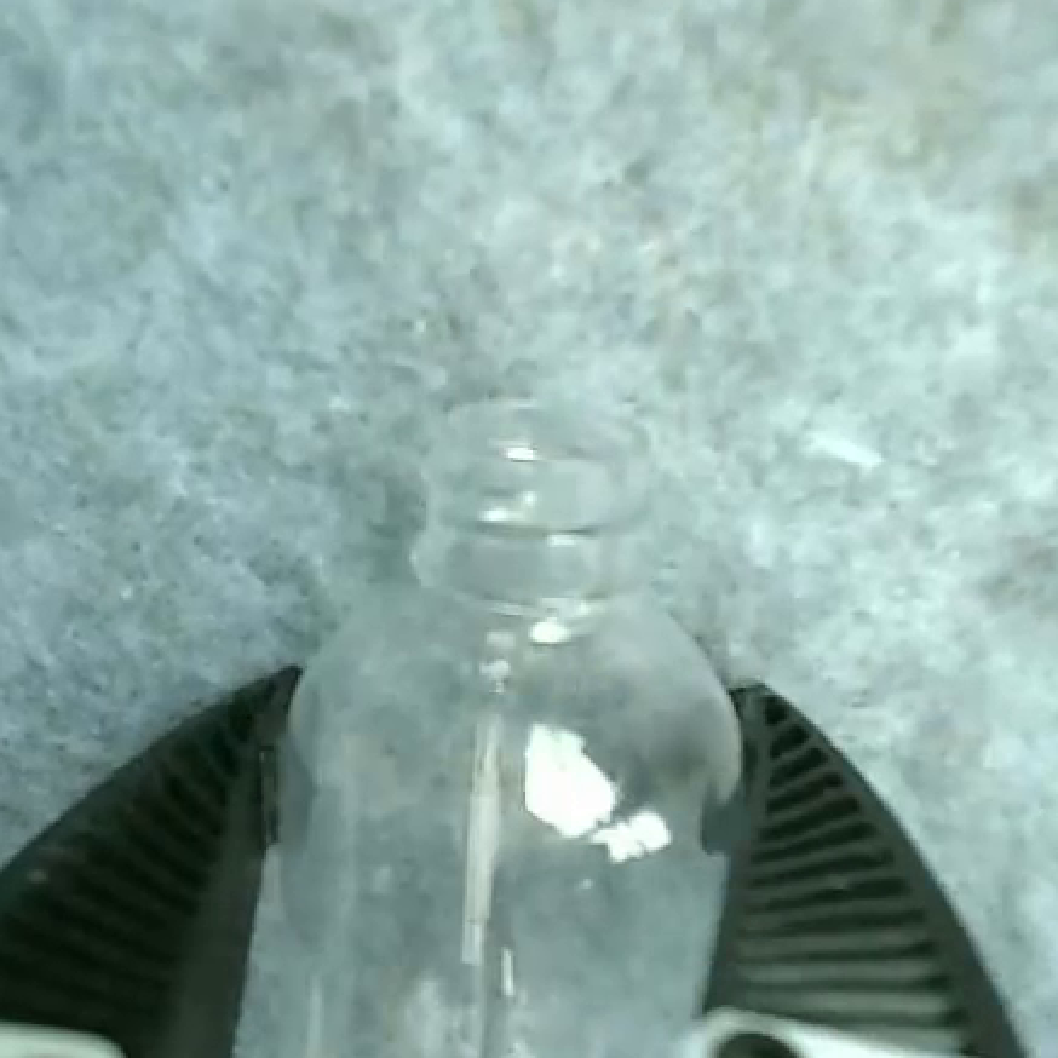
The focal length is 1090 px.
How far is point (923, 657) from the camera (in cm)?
11.9
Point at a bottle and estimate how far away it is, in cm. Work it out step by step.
Pixel: (514, 749)
Edges: (284, 742), (739, 742)
Span in pixels = 739 - 284 = 455 px
True span ≈ 4.5 cm
Depth = focal length × true span / span in pixels = 1090 × 4.5 / 455 = 10.8 cm
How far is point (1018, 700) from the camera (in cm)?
12.1
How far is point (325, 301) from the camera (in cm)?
10.6
